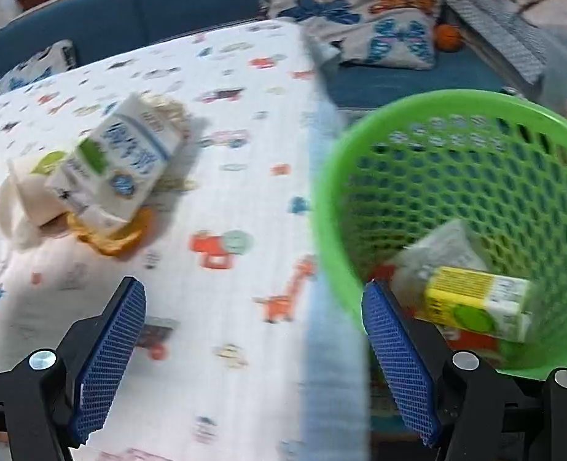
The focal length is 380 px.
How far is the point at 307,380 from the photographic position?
0.633 feet

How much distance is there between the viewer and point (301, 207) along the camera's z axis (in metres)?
0.268

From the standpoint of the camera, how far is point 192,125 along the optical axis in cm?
37.0

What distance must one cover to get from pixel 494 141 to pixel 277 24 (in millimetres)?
374

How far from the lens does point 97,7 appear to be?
1.096 metres

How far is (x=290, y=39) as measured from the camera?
473mm

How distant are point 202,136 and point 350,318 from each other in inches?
9.18

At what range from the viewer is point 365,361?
19.8 centimetres

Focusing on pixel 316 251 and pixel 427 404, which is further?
pixel 316 251

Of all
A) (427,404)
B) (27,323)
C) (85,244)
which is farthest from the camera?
(85,244)

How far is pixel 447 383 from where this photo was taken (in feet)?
0.247

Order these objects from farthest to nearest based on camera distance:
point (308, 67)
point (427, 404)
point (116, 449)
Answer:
1. point (308, 67)
2. point (116, 449)
3. point (427, 404)

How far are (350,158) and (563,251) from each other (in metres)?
0.241

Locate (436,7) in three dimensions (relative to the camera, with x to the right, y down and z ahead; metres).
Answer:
(0.506, -0.687, 0.983)

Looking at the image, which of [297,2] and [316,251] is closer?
[316,251]

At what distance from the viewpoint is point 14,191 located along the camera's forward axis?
252 millimetres

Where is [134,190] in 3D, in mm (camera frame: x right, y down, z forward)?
(-107, -27, 257)

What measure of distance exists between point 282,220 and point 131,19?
4.165ft

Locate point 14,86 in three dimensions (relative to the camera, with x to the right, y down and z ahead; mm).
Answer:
(-1026, -523, 1099)

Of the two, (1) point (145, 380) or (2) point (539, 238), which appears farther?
(2) point (539, 238)

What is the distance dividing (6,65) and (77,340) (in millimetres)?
1742

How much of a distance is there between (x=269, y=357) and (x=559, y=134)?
310 millimetres

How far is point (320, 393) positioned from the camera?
0.615 feet
